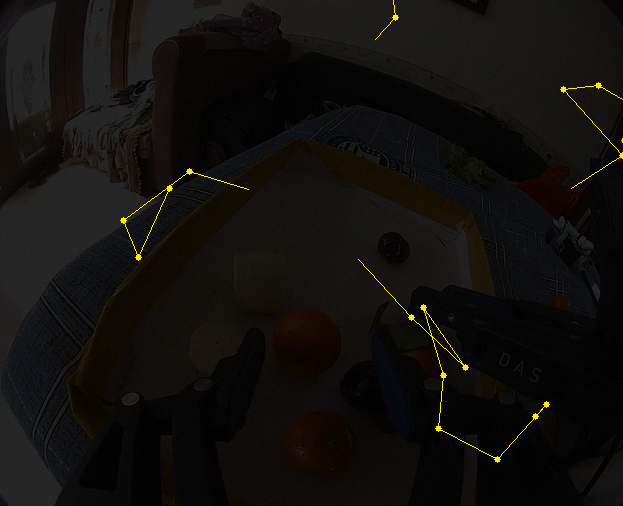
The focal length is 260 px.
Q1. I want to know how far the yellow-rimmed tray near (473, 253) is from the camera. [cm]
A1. 22.8 centimeters

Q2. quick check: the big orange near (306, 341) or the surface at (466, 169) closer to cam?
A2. the big orange near (306, 341)

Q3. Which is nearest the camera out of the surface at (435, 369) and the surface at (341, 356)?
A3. the surface at (435, 369)

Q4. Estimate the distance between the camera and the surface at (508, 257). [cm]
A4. 28.6 centimeters

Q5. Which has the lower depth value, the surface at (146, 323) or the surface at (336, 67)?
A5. the surface at (146, 323)

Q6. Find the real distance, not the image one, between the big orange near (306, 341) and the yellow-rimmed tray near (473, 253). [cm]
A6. 20.4 centimeters

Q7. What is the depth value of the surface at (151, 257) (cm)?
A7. 12.3 centimeters

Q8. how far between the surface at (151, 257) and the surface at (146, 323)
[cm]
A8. 4.1 centimeters

